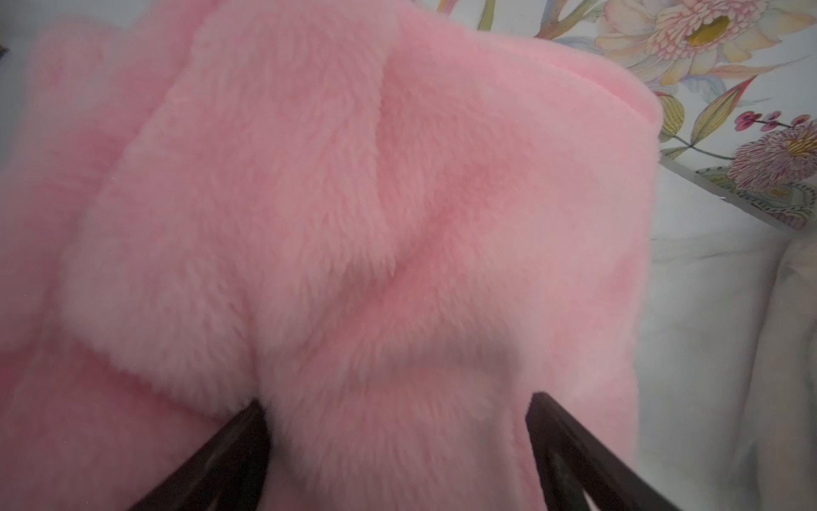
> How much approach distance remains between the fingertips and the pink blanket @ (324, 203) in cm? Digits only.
0.9
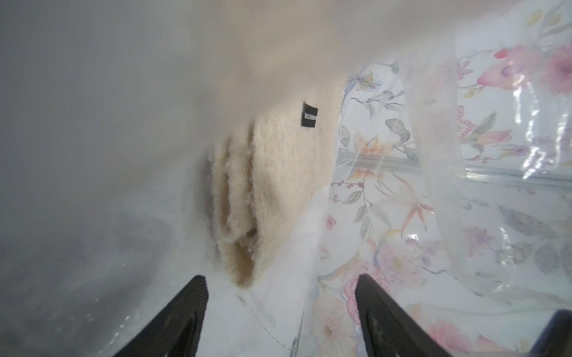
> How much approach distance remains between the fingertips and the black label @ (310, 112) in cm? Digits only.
14.1
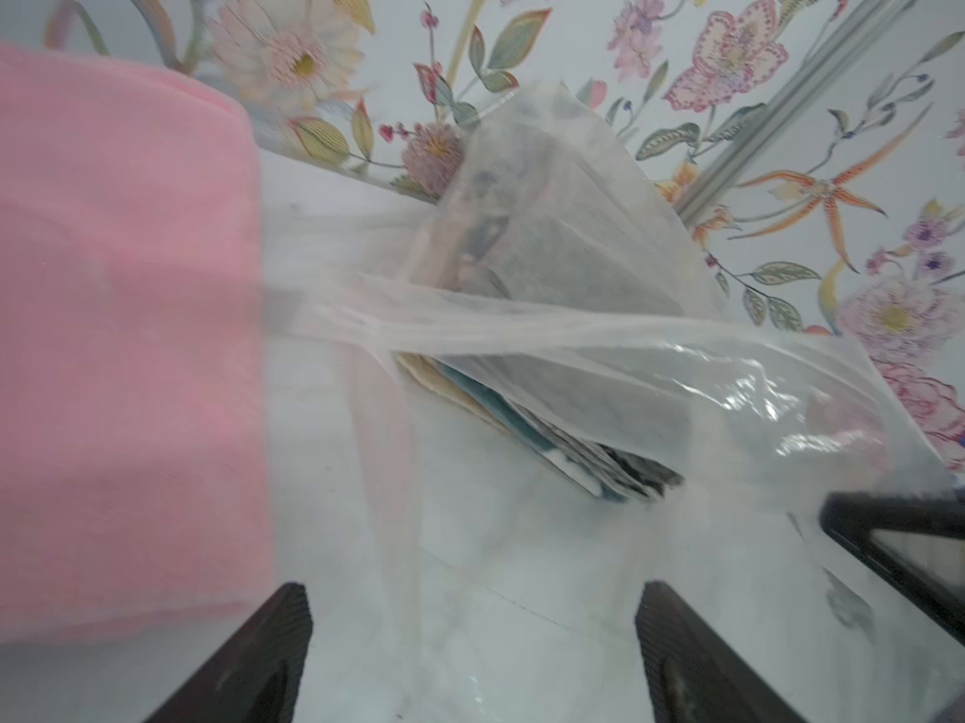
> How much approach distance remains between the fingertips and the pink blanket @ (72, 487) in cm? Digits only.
6.7
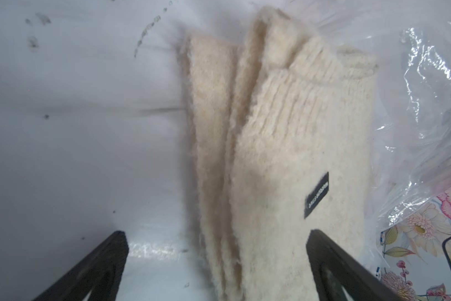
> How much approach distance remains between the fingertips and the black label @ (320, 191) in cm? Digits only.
6.7
